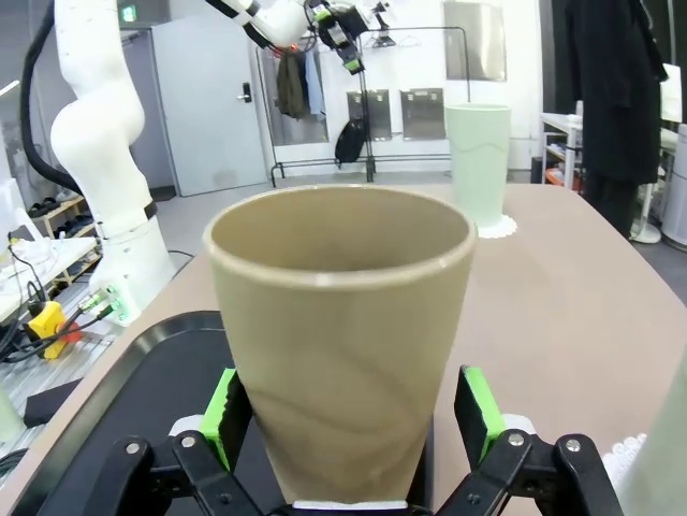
Query: How much distance separates the camera from the brown-tan cup at pixel <341, 344> (inches)?
Result: 3.3
Query: How much distance separates the camera from the spot at <243, 24> (inches)?
Result: 25.6
Query: How much distance separates the camera from the spot at <292, 258> (inches)?
Result: 5.6
Query: How much distance separates the camera from the spot at <355, 226> (inches)?
Result: 5.6
Query: How much distance separates the camera from the spot at <40, 147> (inches)?
Result: 86.3
Query: How much distance separates the camera from the spot at <283, 440> (inches)?
Result: 4.5
